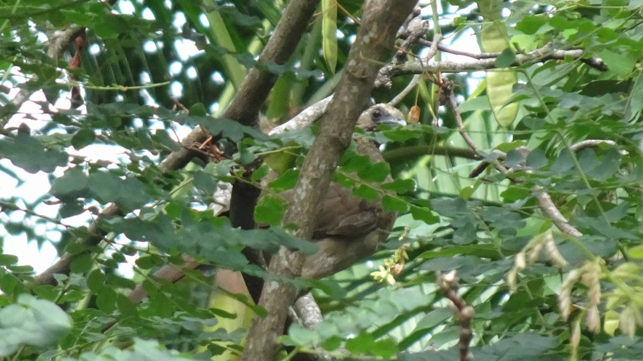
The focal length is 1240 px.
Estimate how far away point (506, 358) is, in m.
1.516
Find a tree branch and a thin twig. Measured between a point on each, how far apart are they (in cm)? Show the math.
Tree branch: at (483, 63), depth ≈ 196.2 cm
Thin twig: at (507, 171), depth ≈ 179.3 cm
Gap across the image ≈ 18.0 cm
Depth gap = 196.2 − 179.3 = 16.9 cm
Straight-line distance = √(gap across the image² + depth gap²) = √(18.0² + 16.9²) = 24.7 cm
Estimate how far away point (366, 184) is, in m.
1.675
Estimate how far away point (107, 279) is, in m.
1.594
